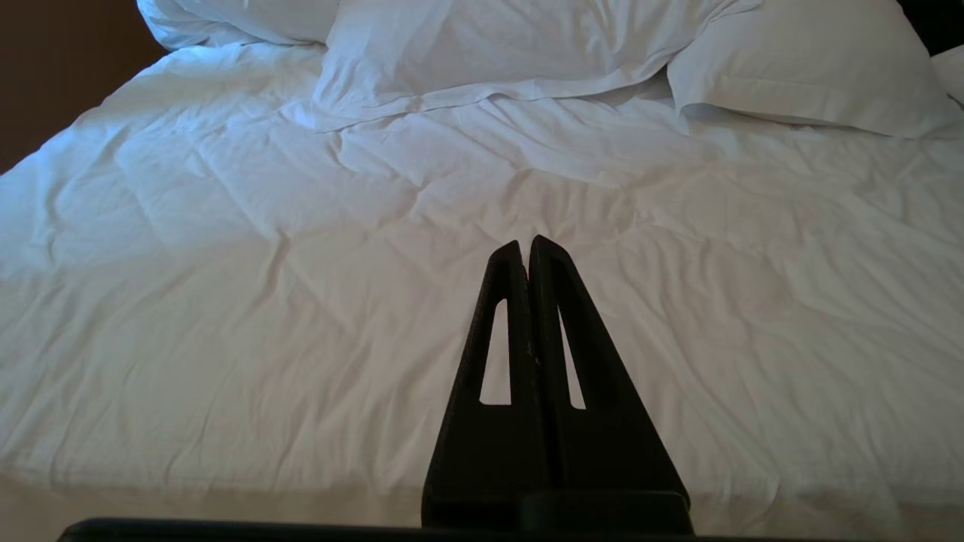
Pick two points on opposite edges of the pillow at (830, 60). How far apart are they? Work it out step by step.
Actual size ≈ 38.2 cm
Edge pixels: (689, 46), (934, 72)
Apparent size = √((934 − 689)² + (72 − 46)²) = 246 px
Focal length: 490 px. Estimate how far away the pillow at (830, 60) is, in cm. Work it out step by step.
Depth = focal length × actual size / apparent size = 490 × 38.2 / 246 = 76.1 cm
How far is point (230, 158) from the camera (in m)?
0.75
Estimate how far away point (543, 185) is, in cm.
68.4
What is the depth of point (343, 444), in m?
0.43
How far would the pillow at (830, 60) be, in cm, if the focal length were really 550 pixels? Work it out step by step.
Depth = focal length × actual size / apparent size = 550 × 38.2 / 246 = 85.4 cm
